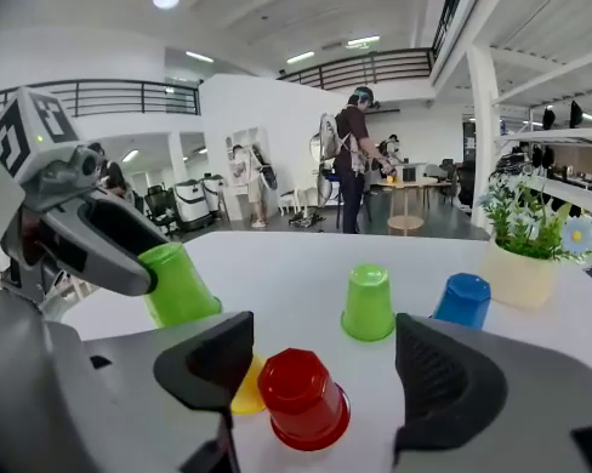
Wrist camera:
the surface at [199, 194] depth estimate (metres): 4.11
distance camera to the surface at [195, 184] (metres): 4.00
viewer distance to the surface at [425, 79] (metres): 2.88
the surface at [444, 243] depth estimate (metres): 0.35
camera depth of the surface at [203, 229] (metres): 4.07
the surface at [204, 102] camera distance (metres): 4.14
